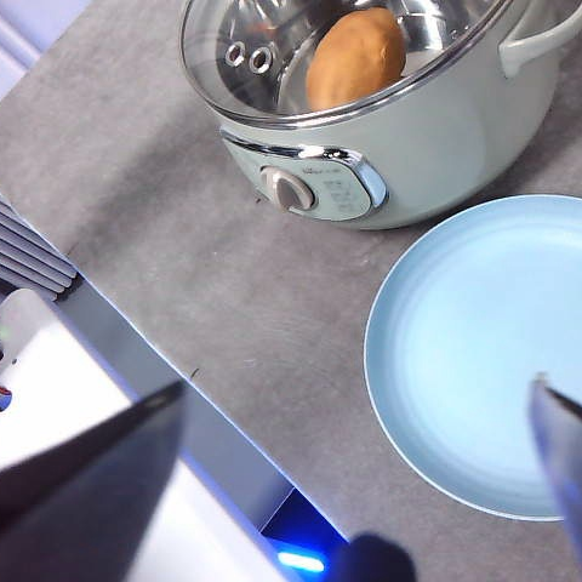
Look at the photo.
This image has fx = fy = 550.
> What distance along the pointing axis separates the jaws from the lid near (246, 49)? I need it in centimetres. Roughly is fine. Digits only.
32
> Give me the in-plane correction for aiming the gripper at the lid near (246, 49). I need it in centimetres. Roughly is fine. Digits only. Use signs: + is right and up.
-8, 9
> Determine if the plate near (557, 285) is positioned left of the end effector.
nope
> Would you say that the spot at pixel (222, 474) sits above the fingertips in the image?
nope
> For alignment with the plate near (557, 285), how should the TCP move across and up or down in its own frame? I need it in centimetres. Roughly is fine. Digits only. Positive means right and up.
13, -5
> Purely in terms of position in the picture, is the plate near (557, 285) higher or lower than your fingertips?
higher
